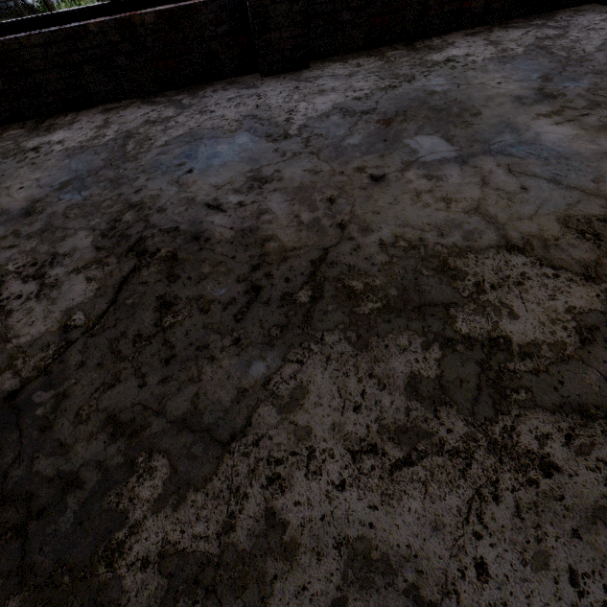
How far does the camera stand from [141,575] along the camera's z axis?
104 centimetres

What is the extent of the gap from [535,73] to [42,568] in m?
4.89

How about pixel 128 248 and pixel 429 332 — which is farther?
pixel 128 248

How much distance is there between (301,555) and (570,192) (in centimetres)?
248

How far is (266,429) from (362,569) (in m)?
0.57

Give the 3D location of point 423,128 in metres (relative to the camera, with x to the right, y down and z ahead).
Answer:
(1.01, -1.47, 2.60)

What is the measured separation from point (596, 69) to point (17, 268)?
5.17m

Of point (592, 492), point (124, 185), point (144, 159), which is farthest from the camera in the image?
point (144, 159)

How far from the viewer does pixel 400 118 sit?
9.00 feet

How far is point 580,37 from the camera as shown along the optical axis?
341 centimetres

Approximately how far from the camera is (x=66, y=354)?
161 centimetres

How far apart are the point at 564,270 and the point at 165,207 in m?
2.55

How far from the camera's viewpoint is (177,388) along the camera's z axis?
1.43 metres

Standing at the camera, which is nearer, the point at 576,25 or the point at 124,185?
the point at 124,185

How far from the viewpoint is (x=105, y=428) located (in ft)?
4.45

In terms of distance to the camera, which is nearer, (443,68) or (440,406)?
(440,406)

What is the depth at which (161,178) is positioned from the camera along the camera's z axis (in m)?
2.55

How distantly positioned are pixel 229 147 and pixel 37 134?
92.5 inches

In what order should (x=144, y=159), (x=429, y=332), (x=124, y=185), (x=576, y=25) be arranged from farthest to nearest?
(x=576, y=25) → (x=144, y=159) → (x=124, y=185) → (x=429, y=332)

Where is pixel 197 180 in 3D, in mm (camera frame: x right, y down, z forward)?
(-856, -990, 2474)

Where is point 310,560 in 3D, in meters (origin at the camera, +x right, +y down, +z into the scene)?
(0.02, 0.86, 1.02)

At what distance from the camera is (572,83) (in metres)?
2.80

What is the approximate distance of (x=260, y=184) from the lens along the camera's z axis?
2.35 metres
